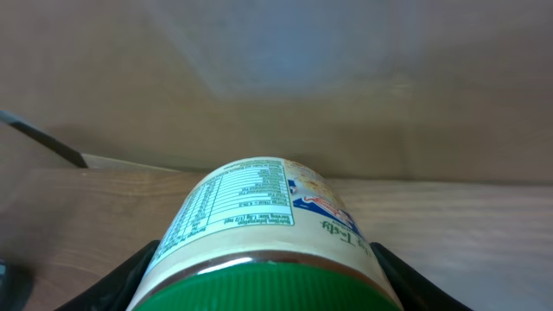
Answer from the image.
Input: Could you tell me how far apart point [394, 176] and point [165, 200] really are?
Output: around 31.0 cm
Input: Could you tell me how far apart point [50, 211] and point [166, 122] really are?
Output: around 41.4 cm
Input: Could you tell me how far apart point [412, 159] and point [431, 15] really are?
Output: around 13.1 cm
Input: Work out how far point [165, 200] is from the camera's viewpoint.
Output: around 40.6 cm
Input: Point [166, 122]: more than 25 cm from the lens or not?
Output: yes
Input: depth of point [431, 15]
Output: around 13.7 cm
